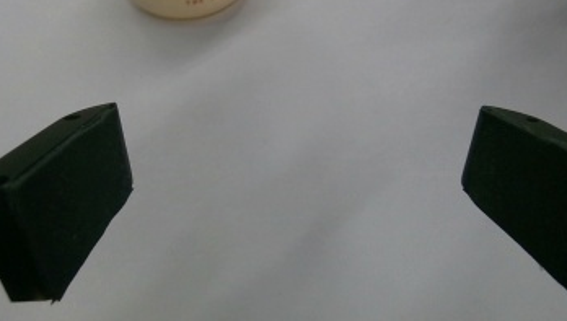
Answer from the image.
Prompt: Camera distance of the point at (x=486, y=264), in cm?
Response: I'd estimate 18 centimetres.

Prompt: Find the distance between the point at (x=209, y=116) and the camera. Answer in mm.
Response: Estimated at 217 millimetres.

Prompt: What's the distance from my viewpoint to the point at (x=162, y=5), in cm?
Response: Roughly 24 centimetres from the viewpoint.

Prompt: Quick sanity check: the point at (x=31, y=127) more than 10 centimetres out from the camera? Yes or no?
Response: yes

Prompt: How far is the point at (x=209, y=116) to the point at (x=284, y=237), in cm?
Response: The distance is about 9 centimetres.

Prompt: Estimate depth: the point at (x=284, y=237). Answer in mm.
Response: It's roughly 185 millimetres from the lens.

